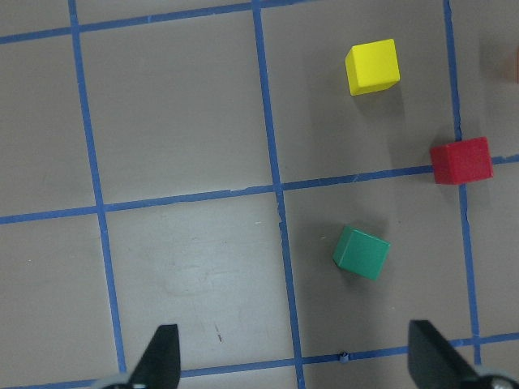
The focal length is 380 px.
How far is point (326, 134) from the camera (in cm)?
49.3
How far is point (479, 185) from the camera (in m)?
0.495
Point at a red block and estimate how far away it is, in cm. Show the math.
Position in the image: (460, 162)
Edge pixels: (457, 141), (465, 182)
Size in pixels = sqrt((465 - 457)^2 + (182 - 141)^2) = 42 px
True size ≈ 4.9 cm
Depth = focal length * true size / size in pixels = 380 * 4.9 / 42 = 44.3 cm
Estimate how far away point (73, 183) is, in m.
0.502
